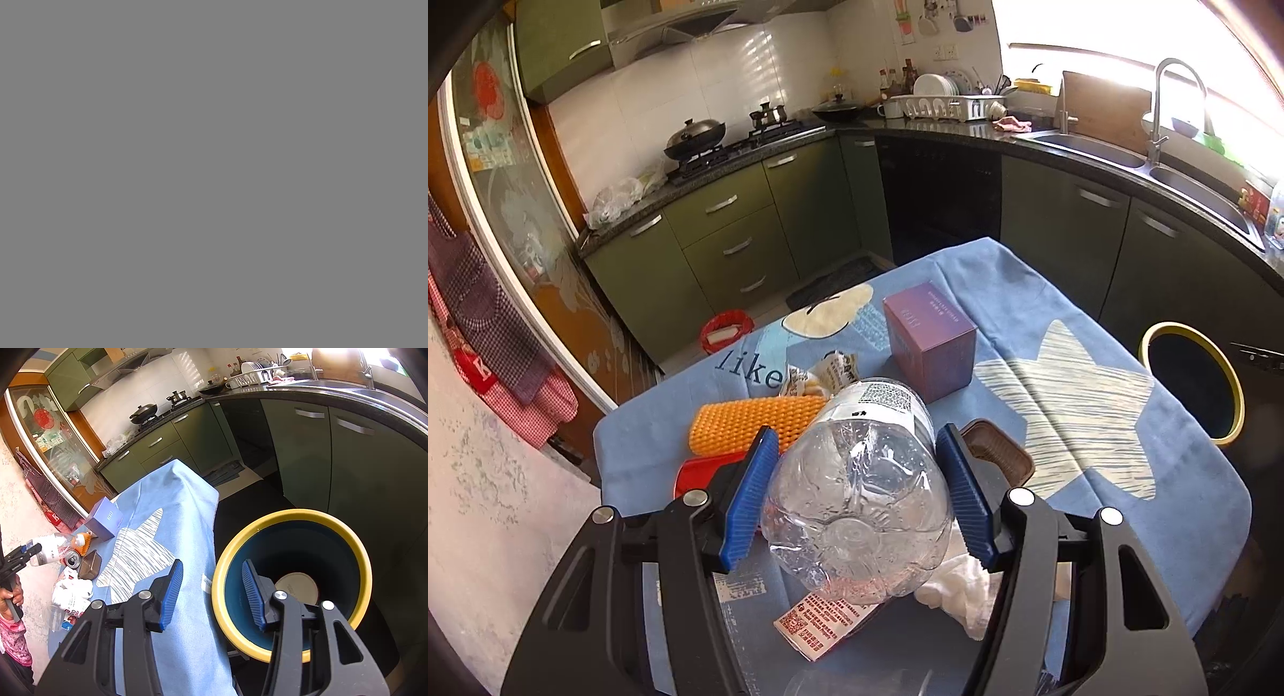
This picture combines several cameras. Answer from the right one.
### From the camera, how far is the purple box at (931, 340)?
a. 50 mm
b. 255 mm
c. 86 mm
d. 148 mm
b

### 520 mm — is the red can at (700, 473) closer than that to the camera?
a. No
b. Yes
b

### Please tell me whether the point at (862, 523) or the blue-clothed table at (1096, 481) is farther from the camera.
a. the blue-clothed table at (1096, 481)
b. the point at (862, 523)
a

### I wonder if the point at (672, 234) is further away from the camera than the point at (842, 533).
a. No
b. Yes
b

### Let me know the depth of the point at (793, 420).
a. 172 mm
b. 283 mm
b

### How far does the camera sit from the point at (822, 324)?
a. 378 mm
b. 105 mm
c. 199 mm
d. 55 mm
a

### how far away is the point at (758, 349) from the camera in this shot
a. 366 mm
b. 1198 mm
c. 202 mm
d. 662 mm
a

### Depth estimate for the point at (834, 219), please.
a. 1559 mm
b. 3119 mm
a

